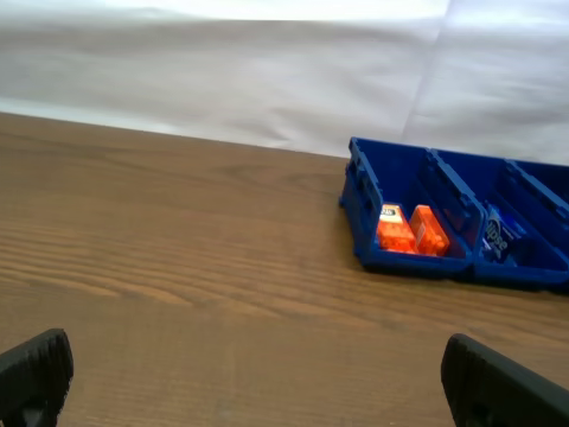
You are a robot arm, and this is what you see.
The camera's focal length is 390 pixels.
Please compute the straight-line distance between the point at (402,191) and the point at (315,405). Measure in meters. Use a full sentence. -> The Euclidean distance from the point at (402,191) to the point at (315,405) measures 0.31 m.
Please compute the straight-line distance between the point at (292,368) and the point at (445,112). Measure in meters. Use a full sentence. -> The Euclidean distance from the point at (292,368) to the point at (445,112) measures 0.45 m.
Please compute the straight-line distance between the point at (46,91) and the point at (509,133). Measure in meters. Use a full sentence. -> The Euclidean distance from the point at (46,91) to the point at (509,133) measures 0.69 m.
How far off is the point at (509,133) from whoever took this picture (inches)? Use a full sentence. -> In this image, the depth of the point at (509,133) is roughly 24 in.
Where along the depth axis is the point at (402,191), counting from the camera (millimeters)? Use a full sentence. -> Relative to the camera, the point at (402,191) sits at a depth of 495 mm.
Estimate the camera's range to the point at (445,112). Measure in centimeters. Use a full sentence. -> The distance between the lens and the point at (445,112) is 58 cm.
